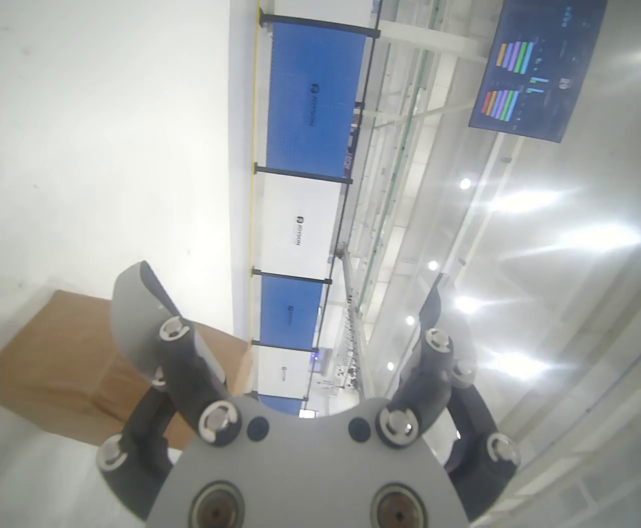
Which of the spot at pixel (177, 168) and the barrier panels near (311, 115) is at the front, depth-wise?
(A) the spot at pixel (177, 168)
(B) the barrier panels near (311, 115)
A
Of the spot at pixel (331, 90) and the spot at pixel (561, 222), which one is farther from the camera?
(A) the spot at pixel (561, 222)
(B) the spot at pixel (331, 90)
A
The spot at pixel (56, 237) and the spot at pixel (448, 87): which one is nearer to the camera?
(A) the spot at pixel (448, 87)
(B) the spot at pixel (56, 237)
B
